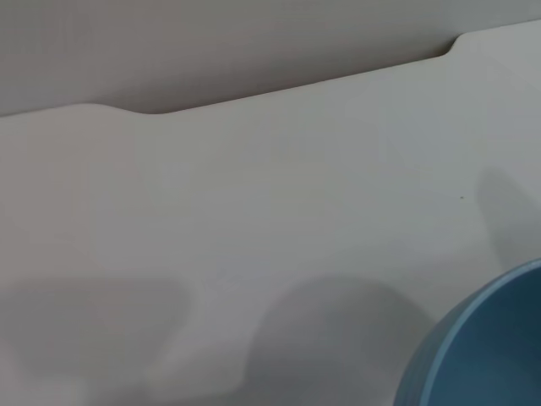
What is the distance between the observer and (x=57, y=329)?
301 millimetres

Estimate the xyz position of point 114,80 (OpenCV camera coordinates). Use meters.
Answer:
(-0.115, -0.095, 0.397)

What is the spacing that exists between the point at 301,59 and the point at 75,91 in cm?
19.9

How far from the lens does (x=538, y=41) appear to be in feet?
1.954

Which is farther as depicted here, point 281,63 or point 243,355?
point 281,63

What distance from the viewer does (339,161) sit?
0.423 m

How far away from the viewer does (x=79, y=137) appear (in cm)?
37.9

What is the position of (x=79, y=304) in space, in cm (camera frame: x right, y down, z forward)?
(-11.1, 5.9, 31.1)

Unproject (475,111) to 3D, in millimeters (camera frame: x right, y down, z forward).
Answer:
(203, -91, 500)

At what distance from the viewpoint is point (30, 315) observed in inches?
11.90

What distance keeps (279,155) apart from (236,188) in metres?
0.051

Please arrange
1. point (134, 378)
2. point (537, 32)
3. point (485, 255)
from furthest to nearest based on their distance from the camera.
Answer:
point (537, 32)
point (485, 255)
point (134, 378)

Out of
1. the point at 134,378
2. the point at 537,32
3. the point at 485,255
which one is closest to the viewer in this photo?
the point at 134,378

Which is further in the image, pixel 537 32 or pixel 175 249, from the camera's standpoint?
pixel 537 32

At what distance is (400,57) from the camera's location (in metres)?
0.541

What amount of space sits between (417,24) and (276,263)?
0.299m

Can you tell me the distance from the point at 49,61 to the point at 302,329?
9.92 inches

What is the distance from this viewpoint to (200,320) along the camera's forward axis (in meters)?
0.321

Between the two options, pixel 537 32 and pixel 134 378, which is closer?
pixel 134 378

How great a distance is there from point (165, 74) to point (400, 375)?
28.3cm

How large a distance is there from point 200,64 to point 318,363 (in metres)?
0.250

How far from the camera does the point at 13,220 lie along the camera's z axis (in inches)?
13.11

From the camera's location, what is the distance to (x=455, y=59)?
0.539 m
